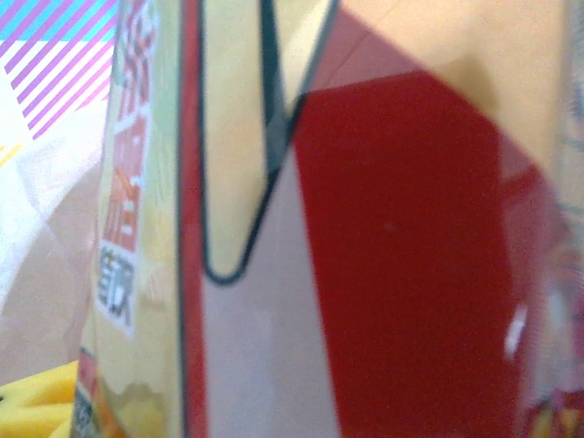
<question>Can you tell how far the surface at (106, 67) is from the camera?</question>
<answer>27.8 centimetres</answer>
<question>Could you tell me how far apart the surface at (75, 35) and the surface at (106, 67) really are?</question>
<answer>3.0 centimetres</answer>
<question>distance from camera to the surface at (24, 104)?</question>
<answer>27.3 centimetres</answer>
<question>need distance the surface at (88, 56) to the surface at (24, 104)</question>
<answer>6.3 centimetres</answer>
<question>Please report the distance between the lens and the surface at (88, 56).</question>
<answer>26.6 centimetres</answer>
<question>The surface at (49, 77): more than 20 centimetres from the lens or not?</question>
<answer>Yes</answer>
<question>Need depth of the surface at (26, 80) from the camera.</question>
<answer>26.1 centimetres</answer>
<question>depth from camera for the surface at (75, 35)</question>
<answer>25.1 centimetres</answer>
